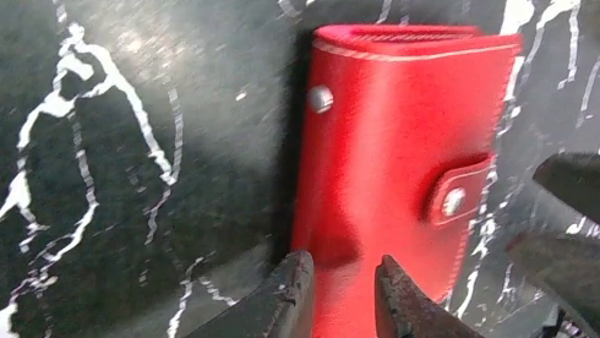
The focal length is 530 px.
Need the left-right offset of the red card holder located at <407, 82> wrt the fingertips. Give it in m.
Right: 0.017 meters

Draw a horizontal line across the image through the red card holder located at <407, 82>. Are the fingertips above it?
No

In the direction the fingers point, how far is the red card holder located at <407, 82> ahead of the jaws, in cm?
2.6 centimeters

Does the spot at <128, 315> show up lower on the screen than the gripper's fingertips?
Yes

